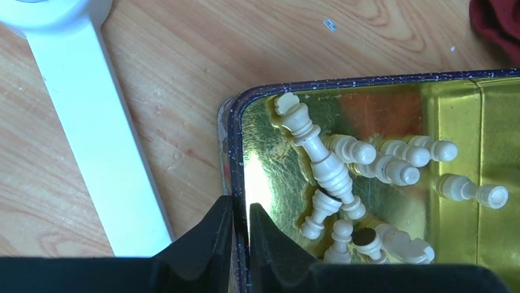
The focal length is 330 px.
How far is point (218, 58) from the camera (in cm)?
17.9
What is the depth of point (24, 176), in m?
0.17
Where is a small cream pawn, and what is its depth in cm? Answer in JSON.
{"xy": [326, 205], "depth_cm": 17.9}
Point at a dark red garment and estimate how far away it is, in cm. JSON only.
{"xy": [515, 18], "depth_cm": 19.4}
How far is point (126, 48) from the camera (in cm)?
17.0
